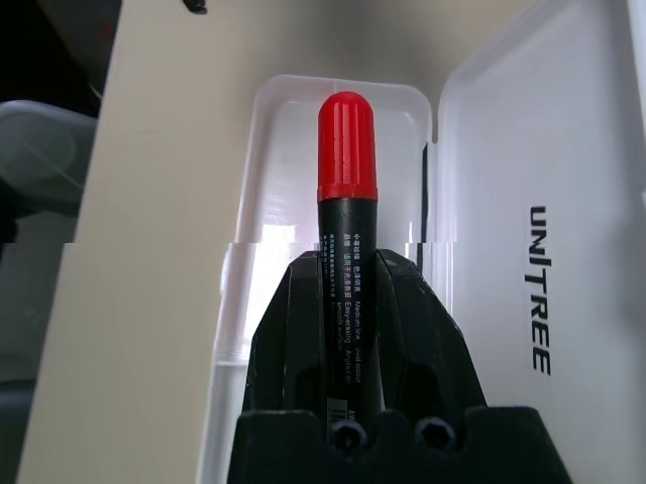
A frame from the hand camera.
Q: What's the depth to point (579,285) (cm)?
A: ~12 centimetres.
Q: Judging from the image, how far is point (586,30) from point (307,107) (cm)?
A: ~12 centimetres.
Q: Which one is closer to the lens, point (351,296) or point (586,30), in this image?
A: Point (351,296).
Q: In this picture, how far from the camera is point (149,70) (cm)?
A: ~21 centimetres.
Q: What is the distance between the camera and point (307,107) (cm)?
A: ~20 centimetres.
